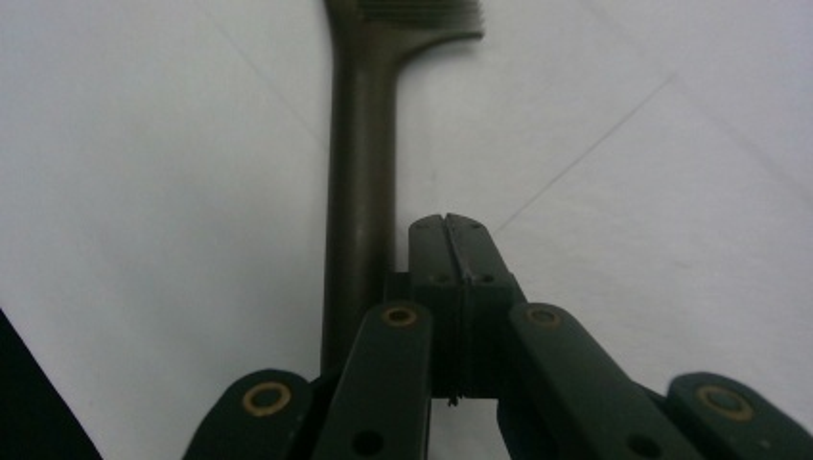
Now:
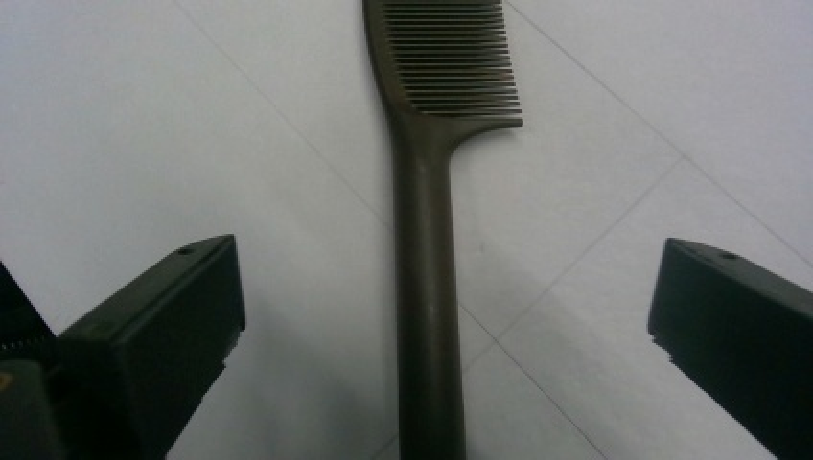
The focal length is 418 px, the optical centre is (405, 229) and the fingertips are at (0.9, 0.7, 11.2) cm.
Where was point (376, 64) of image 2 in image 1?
out of view
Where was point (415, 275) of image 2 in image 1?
[345, 192]
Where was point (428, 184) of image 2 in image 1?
[366, 95]
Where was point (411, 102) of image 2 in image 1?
[358, 12]
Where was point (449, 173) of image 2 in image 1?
[396, 89]
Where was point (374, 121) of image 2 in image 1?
[321, 36]
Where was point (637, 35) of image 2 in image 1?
out of view
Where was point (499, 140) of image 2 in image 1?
[458, 58]
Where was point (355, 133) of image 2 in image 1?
[299, 49]
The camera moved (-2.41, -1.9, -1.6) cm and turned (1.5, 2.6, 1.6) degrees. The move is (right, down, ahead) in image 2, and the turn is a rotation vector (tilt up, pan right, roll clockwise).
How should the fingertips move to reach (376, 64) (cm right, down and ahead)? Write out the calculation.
In image 1: out of view, so can't triangulate
Depth by eye ~ 14.9 cm
Right of the camera = (x - centre x) * depth / focal length = (376 - 405) * 14.9 / 418 = -1.0 cm
Down from the camera = (y - centre y) * depth / focal length = (64 - 229) * 14.9 / 418 = -5.9 cm
Offset = (right, down, depth) - fingertips = (-1.0, -5.9, 14.9) - (0.9, 0.7, 11.2) = (-1.9, -6.6, 3.7) cm
Between the fingers? no
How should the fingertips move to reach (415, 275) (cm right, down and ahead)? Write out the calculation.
In image 1: (345, 192)
Lens distortion: small
With the camera's turn undone = (345, 192) rotated by (-1.5, -2.6, -1.6) degrees = (325, 205)
Shift in x = 325 - 415 = -90 px
Pixels from centre = 325 - 405 = -80 px
Depth = (focal length * move right - pixels from centre * move ahead) / shift = (418 * (-2.41) - (-80) * (-1.6)) / (-90) = (-1007.38 - 128) / (-90) = -1135.38 / (-90) = 12.6 cm
Right of the camera = (x - centre x) * depth / focal length = (415 - 405) * 12.6 / 418 = 0.3 cm
Down from the camera = (y - centre y) * depth / focal length = (275 - 229) * 12.6 / 418 = 1.4 cm
Offset = (right, down, depth) - fingertips = (0.3, 1.4, 12.6) - (0.9, 0.7, 11.2) = (-0.6, 0.7, 1.4) cm
Between the fingers? maybe
